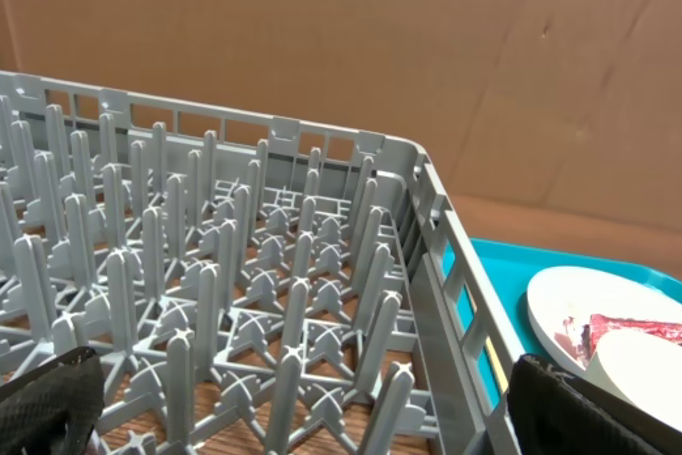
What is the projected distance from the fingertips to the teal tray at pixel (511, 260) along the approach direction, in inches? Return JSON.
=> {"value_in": 13}
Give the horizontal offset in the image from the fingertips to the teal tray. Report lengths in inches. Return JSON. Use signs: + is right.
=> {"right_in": 9}
